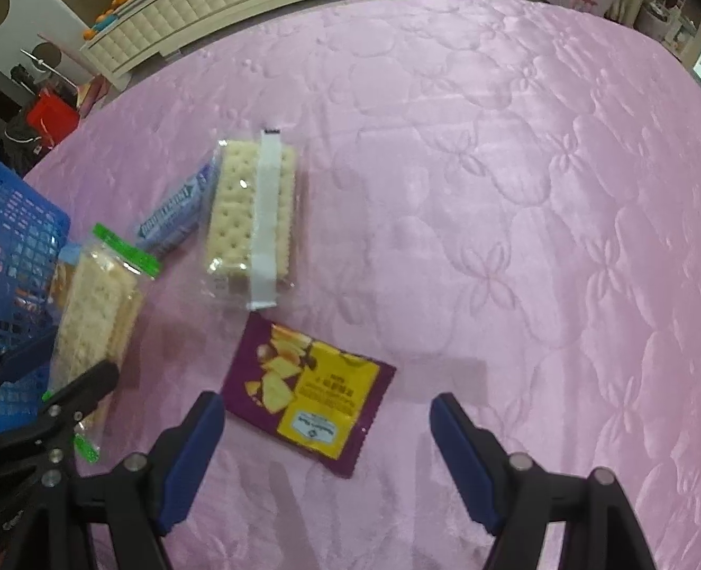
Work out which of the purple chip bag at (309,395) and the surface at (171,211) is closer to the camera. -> The purple chip bag at (309,395).
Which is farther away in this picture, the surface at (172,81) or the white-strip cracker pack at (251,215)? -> The surface at (172,81).
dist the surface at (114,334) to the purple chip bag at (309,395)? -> 10.9 cm.
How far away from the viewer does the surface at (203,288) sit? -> 16.8 cm.
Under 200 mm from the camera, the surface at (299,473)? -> Yep.
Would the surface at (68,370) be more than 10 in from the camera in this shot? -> Nope.
